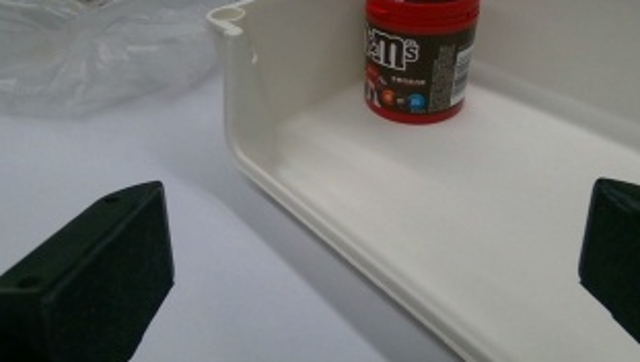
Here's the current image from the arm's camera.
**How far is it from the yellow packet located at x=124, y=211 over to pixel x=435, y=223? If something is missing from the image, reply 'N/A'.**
N/A

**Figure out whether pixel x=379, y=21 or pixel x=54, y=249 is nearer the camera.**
Pixel x=54, y=249

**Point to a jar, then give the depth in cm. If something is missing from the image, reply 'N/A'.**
x=422, y=46, 24.4 centimeters

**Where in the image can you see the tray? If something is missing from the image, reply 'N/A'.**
x=239, y=19

